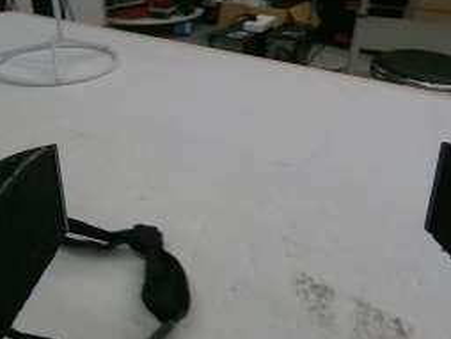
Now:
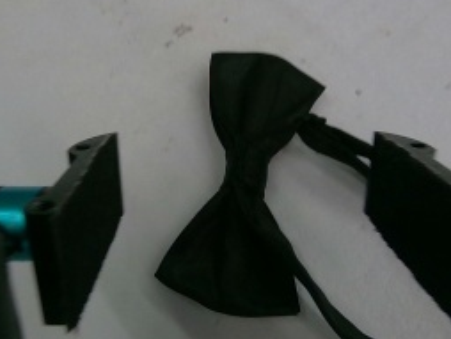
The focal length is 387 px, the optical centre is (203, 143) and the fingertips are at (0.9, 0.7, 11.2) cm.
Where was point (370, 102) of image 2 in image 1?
[74, 204]
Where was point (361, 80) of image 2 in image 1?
[70, 194]
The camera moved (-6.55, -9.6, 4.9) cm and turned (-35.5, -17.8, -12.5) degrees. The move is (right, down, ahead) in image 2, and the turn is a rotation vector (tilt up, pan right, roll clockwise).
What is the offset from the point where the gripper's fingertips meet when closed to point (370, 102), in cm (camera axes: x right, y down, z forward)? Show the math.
Match in image 1: (74, 204)
Lens distortion: small
Without the rotation = (74, 204) rotated by (35.5, 17.8, 12.5) degrees = (212, -66)
Parallax in y = -66 − 102 = -168 px
Pixels from centre = -66 − 143 = -209 px
Depth = (focal length × move down − pixels from centre × move ahead) ÷ parallax = (387 × (-9.6) − (-209) × 4.9) ÷ (-168) = (-3715.2 − (-1024.1)) ÷ (-168) = -2691.1 ÷ (-168) = 16.0 cm
Right of the camera = (x − centre x) × depth ÷ focal length = (370 − 203) × 16.0 ÷ 387 = 6.9 cm
Down from the camera = (y − centre y) × depth ÷ focal length = (102 − 143) × 16.0 ÷ 387 = -1.7 cm
From the fingertips = (right, down, depth) − fingertips = (6.9, -1.7, 16.0) − (0.9, 0.7, 11.2) = (6.0, -2.4, 4.8) cm
If I closed now, would that point be between the fingertips? no
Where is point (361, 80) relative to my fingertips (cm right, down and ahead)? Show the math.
Match in image 1: (70, 194)
Lens distortion: small
Without the rotation = (70, 194) rotated by (35.5, 17.8, 12.5) degrees = (209, -79)
Parallax in y = -79 − 80 = -159 px
Pixels from centre = -79 − 143 = -222 px
Depth = (focal length × move down − pixels from centre × move ahead) ÷ parallax = (387 × (-9.6) − (-222) × 4.9) ÷ (-159) = (-3715.2 − (-1087.8)) ÷ (-159) = -2627.4 ÷ (-159) = 16.5 cm
Right of the camera = (x − centre x) × depth ÷ focal length = (361 − 203) × 16.5 ÷ 387 = 6.7 cm
Down from the camera = (y − centre y) × depth ÷ focal length = (80 − 143) × 16.5 ÷ 387 = -2.7 cm
From the fingertips = (right, down, depth) − fingertips = (6.7, -2.7, 16.5) − (0.9, 0.7, 11.2) = (5.8, -3.4, 5.3) cm
If I closed now, would that point be between the fingertips? no
